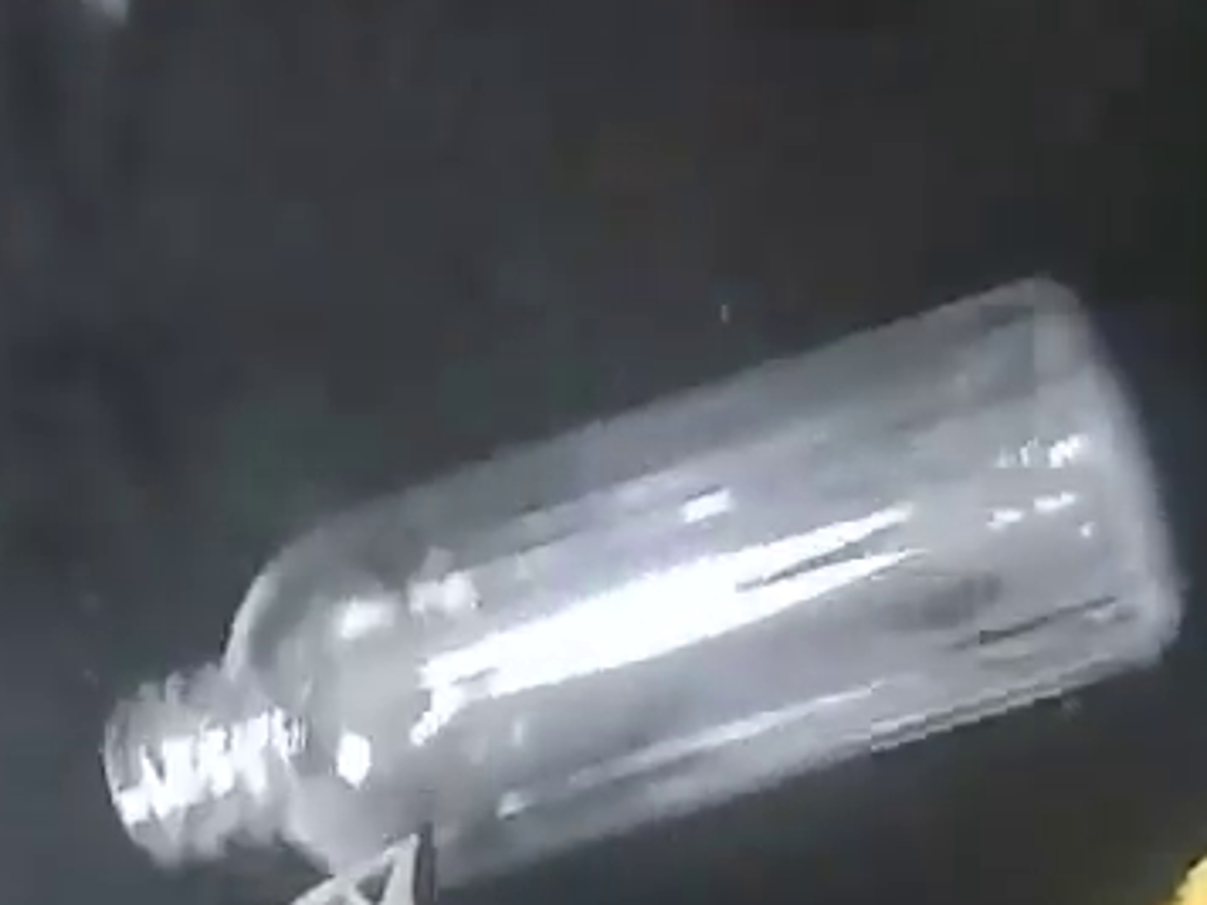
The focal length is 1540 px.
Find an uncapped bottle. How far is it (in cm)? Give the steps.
Pixel: (693, 584)
Edges: (114, 795), (1146, 451)
Span in the image = √((1146 − 114)² + (795 − 451)²) = 1088 px
True span ≈ 13.8 cm
Depth = focal length × true span / span in the image = 1540 × 13.8 / 1088 = 19.5 cm
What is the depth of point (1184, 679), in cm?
20.1
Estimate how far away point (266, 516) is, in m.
0.188
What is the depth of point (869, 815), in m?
0.209
